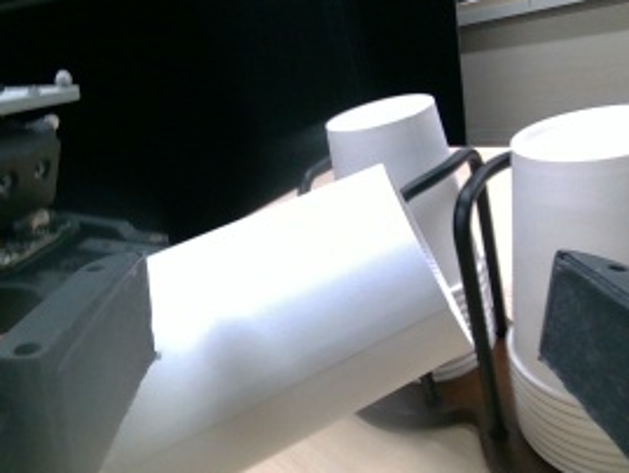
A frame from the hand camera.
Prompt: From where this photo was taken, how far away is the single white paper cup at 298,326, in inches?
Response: 4.4 in

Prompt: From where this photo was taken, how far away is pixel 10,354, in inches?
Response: 2.3 in

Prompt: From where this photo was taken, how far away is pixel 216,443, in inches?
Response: 4.6 in

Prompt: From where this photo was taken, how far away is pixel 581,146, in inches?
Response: 6.4 in

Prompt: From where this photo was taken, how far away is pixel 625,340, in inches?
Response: 3.1 in

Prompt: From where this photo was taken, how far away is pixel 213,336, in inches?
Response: 4.4 in

